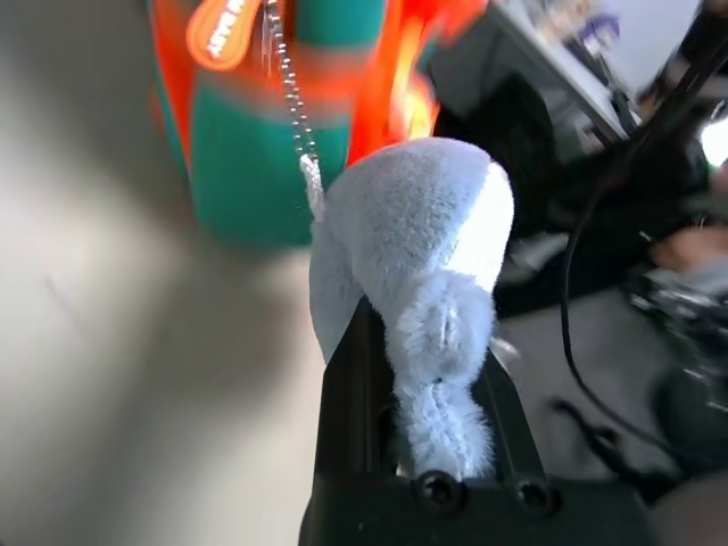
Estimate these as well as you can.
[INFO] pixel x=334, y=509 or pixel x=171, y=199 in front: pixel x=334, y=509
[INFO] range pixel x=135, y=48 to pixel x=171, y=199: 9 cm
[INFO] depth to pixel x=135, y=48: 23 cm
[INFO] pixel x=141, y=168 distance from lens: 21 cm
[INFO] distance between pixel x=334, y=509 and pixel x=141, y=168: 19 cm
